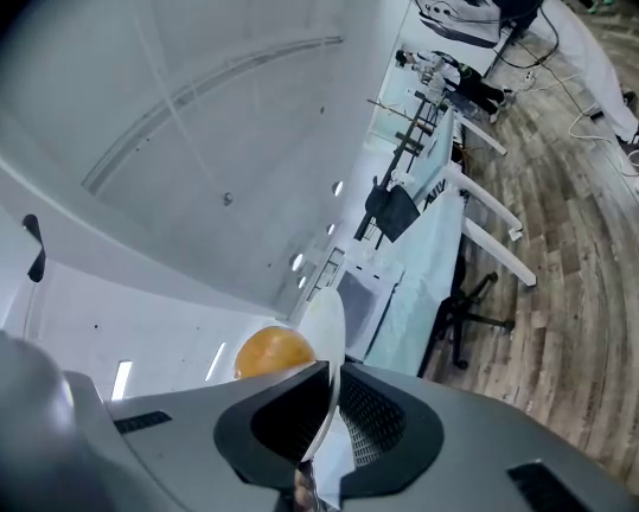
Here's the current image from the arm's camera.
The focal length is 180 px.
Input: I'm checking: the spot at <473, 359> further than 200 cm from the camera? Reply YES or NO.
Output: NO
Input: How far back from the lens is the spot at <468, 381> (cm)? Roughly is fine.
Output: It's roughly 70 cm from the lens.
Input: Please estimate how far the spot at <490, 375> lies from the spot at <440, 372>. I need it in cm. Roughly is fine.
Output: About 43 cm, straight-line.
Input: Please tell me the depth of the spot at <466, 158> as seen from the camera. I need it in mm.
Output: Depth: 2011 mm.
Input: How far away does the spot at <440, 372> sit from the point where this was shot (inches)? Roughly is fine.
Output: Depth: 38 in.
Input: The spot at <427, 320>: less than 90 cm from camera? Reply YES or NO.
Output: YES
